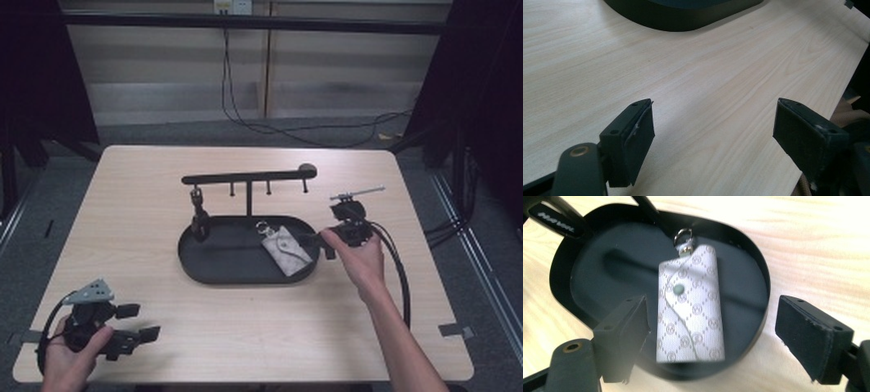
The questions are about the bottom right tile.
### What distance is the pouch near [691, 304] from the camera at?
0.154 m

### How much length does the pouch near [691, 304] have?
0.102 m

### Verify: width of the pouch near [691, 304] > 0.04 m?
yes

